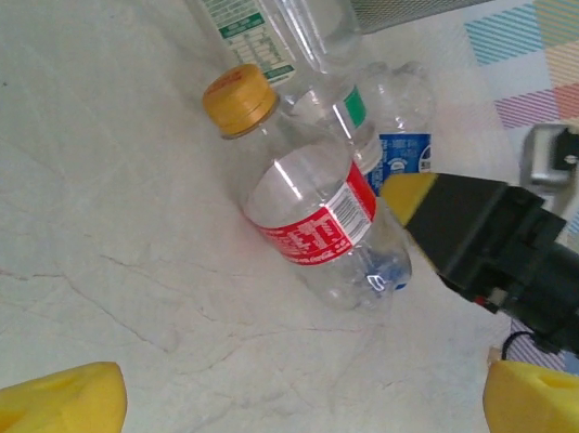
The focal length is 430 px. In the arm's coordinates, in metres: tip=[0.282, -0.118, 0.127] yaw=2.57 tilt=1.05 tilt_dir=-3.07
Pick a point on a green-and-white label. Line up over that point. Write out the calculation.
Green-and-white label: at (228, 0)
Going straight down, the gripper lands at: (62, 337)
Gap right in the picture ≈ 0.047 m
Gap up in the picture ≈ 0.142 m
Picture right, in the arm's axes = (cos(yaw), sin(yaw)) = (cos(2.57), sin(2.57)) = (-0.841, 0.541)
Picture up, in the arm's axes = (-sin(yaw), cos(yaw)) = (-0.541, -0.841)
Move = gap right × picture right + gap up × picture up = 0.047 × (-0.841, 0.541) + 0.142 × (-0.541, -0.841) = (-0.116, -0.094) m
Goal = tip + move = (0.282, -0.118) + (-0.116, -0.094) = (0.166, -0.212) m
Length of the move = √((-0.116)² + (-0.094)²) = 0.149 m
Already lined up (within 0.02 m)? 0.149 ≥ 0.02, so no
